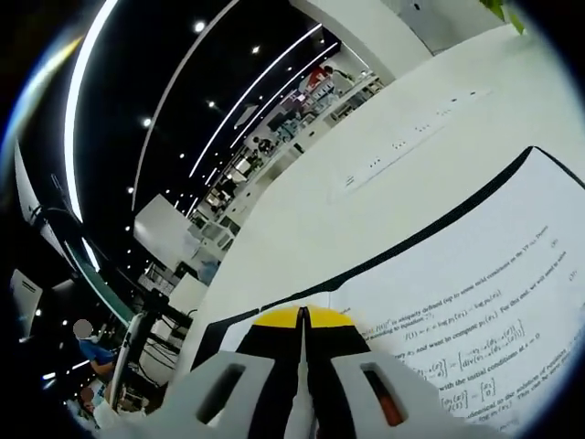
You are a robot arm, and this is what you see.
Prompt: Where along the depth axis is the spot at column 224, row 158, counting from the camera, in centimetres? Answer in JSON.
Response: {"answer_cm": 520.4}

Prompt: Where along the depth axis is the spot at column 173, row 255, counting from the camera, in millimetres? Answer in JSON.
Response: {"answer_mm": 3527}

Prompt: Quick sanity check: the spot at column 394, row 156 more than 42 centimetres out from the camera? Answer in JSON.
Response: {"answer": false}

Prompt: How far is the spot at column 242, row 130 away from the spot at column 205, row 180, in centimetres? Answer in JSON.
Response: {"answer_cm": 190.7}

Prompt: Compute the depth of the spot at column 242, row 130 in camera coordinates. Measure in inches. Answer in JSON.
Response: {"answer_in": 207.2}

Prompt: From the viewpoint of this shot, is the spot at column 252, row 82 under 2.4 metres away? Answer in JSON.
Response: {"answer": false}

